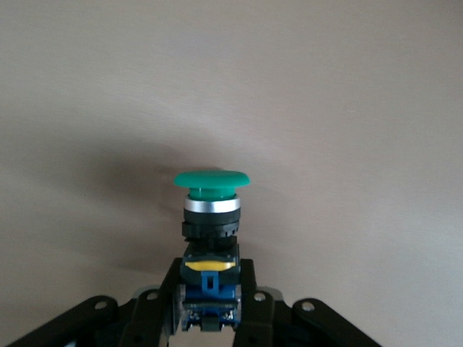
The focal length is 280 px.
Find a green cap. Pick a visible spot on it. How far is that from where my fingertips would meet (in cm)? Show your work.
Where the fingertips would meet: at (214, 276), depth ≈ 16.4 cm
Green cap: at (213, 184), depth ≈ 13.5 cm
Ahead = object depth − fingertip depth = 13.5 − 16.4 = -2.9 cm
Right of the fingertips ≈ 0.1 cm
Down from the fingertips ≈ -5.5 cm
Total distance = √(ahead² + right² + down²) = √((-2.9)² + 0.1² + (-5.5)²) = 6.2 cm
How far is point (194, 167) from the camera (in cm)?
17.9
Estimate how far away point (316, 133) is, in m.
0.192
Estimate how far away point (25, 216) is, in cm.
16.3
